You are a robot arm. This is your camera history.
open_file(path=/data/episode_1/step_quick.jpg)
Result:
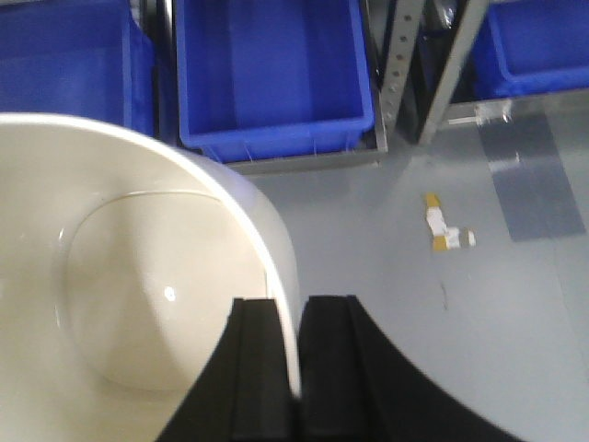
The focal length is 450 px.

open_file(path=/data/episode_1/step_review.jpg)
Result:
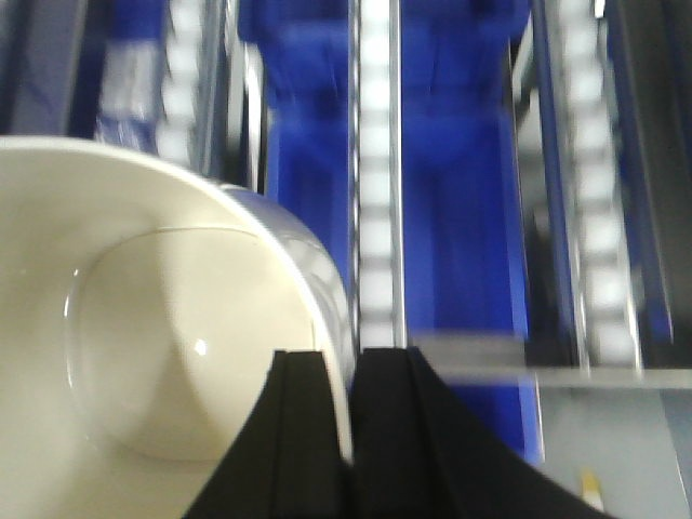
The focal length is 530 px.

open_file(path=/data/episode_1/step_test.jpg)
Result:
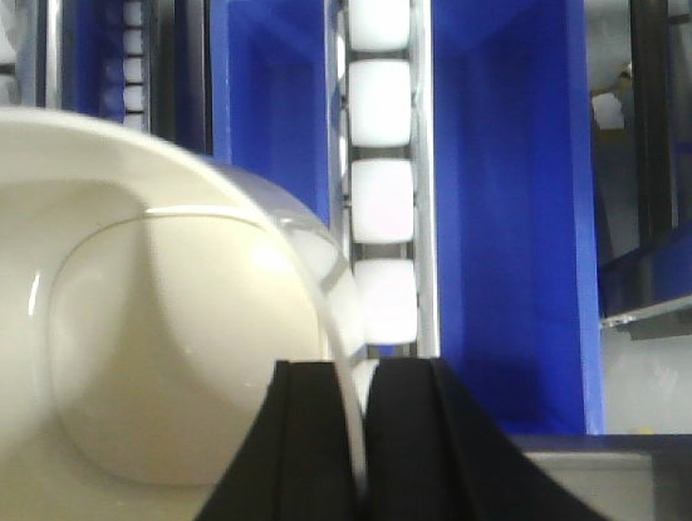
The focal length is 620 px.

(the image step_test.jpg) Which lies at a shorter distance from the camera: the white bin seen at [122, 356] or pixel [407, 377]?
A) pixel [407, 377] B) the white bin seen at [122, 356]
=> A
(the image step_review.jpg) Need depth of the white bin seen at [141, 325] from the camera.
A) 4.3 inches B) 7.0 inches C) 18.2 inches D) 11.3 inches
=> B
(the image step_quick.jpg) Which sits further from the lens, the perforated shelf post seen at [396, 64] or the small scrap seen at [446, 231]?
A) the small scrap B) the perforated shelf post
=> A
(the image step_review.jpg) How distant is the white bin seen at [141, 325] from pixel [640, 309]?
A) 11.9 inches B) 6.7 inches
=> A
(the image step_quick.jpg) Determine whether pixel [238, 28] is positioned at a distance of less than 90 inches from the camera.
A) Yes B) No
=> A
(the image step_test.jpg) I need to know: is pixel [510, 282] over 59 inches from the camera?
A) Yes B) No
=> B
